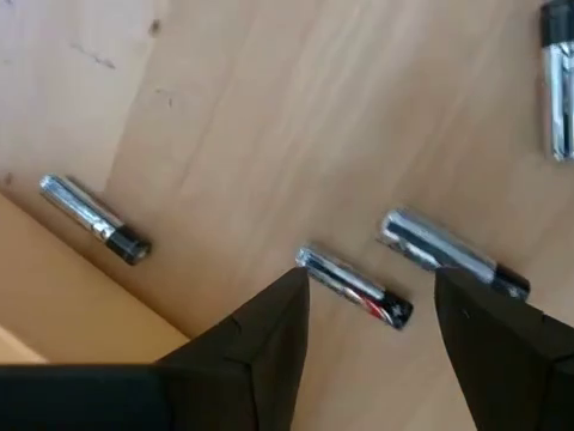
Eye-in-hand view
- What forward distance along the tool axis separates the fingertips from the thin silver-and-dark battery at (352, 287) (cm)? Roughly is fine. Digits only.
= 2
